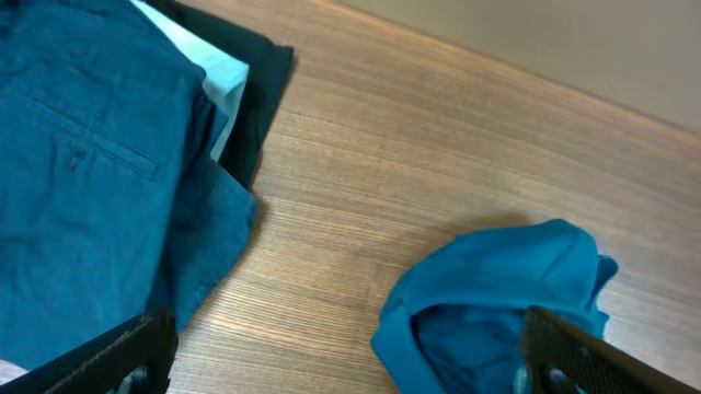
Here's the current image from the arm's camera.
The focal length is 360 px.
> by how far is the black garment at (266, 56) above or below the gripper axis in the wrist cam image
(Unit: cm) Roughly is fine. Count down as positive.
-4
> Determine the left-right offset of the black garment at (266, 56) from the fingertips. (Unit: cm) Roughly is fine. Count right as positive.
-9
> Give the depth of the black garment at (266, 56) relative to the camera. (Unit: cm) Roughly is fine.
38
